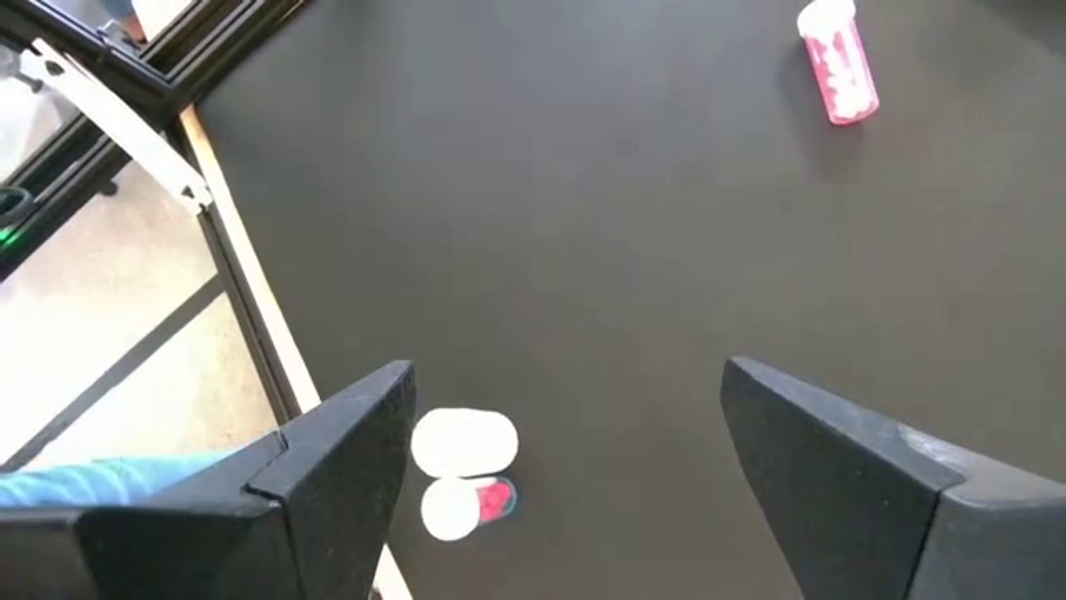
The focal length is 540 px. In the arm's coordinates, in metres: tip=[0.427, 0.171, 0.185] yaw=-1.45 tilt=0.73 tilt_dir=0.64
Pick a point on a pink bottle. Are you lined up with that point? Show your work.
Pink bottle: at (841, 109)
Going straight down, the gripper lands at: (700, 423)
Offset right in the picture ≈ 0.082 m
Offset up in the picture ≈ 0.154 m
Picture right, in the arm's axes = (cos(yaw), sin(yaw)) = (cos(-1.45), sin(-1.45)) = (0.121, -0.993)
Picture up, in the arm's axes = (-sin(yaw), cos(yaw)) = (0.993, 0.121)
Move = offset right × picture right + offset up × picture up = 0.082 × (0.121, -0.993) + 0.154 × (0.993, 0.121) = (0.163, -0.063) m
Goal = tip + move = (0.427, 0.171) + (0.163, -0.063) = (0.590, 0.108) m
Length of the move = √(0.163² + (-0.063)²) = 0.175 m
Lined up (within 0.02 m)? 0.175 ≥ 0.02, so no
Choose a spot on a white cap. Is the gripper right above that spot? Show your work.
White cap: at (450, 499)
Going straight down, the gripper lands at: (700, 423)
Offset right in the picture ≈ -0.104 m
Offset up in the picture ≈ -0.036 m
Picture right, in the arm's axes = (cos(yaw), sin(yaw)) = (cos(-1.45), sin(-1.45)) = (0.121, -0.993)
Picture up, in the arm's axes = (-sin(yaw), cos(yaw)) = (0.993, 0.121)
Move = offset right × picture right + offset up × picture up = -0.104 × (0.121, -0.993) + (-0.036) × (0.993, 0.121) = (-0.048, 0.099) m
Goal = tip + move = (0.427, 0.171) + (-0.048, 0.099) = (0.379, 0.270) m
Length of the move = √((-0.048)² + 0.099²) = 0.110 m
Lined up (within 0.02 m)? 0.110 ≥ 0.02, so no
